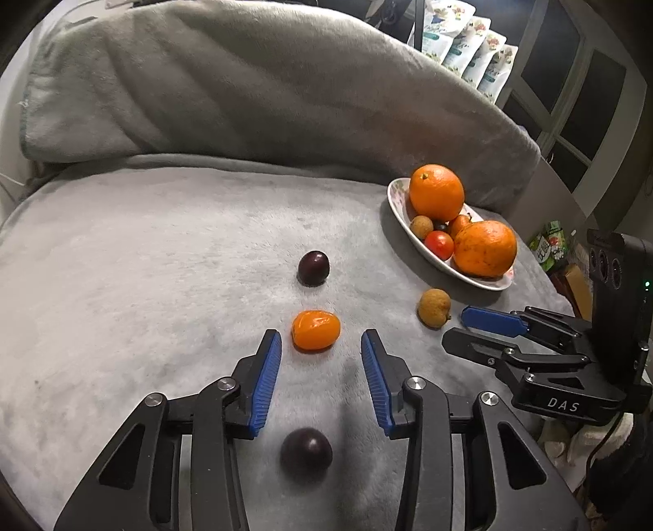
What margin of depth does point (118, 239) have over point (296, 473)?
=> 2.1 inches.
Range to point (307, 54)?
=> 6.6 inches.
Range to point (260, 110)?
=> 8.1 inches.
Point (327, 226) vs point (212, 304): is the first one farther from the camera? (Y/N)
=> Y.
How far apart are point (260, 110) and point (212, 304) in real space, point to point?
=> 7.4 inches.
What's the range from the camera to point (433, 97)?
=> 9.0 inches.
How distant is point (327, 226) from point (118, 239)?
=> 7.2 inches.
